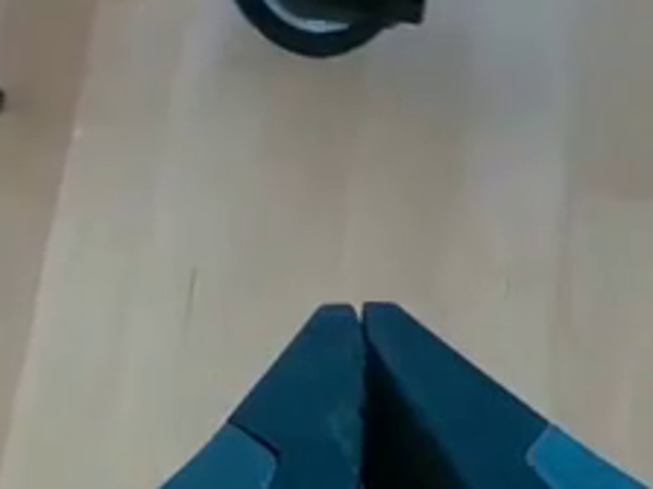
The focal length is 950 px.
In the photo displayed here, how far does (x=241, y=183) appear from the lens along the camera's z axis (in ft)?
1.464

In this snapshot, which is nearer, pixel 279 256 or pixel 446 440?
pixel 446 440

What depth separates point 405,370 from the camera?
3.44 inches

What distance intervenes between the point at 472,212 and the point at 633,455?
0.400 feet

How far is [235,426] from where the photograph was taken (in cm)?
7.5

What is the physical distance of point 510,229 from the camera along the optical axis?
431mm

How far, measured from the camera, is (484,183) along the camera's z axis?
0.436 m

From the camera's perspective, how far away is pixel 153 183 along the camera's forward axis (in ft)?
1.477

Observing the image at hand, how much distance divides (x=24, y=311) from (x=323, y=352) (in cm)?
38.1

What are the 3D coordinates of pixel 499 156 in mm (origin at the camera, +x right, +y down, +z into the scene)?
(78, -41, 438)

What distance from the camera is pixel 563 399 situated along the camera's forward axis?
41.6 cm

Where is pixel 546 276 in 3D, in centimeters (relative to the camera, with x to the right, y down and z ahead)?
(9.6, 1.4, 42.6)

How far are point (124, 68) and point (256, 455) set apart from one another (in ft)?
1.370

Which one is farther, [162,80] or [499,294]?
[162,80]

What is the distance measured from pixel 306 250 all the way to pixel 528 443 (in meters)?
0.365

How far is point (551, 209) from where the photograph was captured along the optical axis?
431 mm

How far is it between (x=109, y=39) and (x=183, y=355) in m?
0.163

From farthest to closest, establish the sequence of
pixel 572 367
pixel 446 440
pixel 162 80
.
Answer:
pixel 162 80 > pixel 572 367 > pixel 446 440

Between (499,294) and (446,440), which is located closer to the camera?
(446,440)

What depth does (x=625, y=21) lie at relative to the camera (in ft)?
1.459

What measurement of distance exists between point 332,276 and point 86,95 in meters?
0.153

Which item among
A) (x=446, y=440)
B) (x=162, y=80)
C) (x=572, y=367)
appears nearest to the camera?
(x=446, y=440)

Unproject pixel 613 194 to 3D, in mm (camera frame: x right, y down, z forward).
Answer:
(127, -23, 430)
